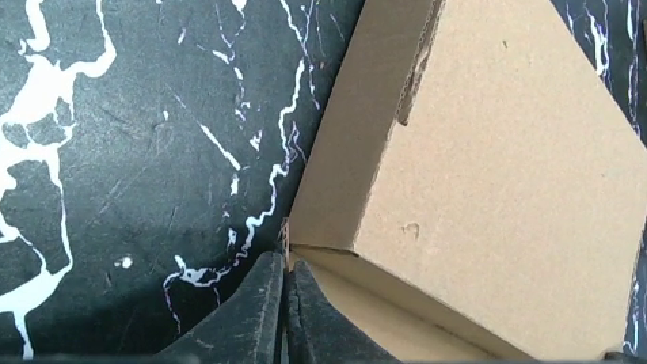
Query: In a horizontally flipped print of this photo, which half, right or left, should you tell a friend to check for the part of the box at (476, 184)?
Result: left
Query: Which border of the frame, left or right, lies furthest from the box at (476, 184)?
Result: left
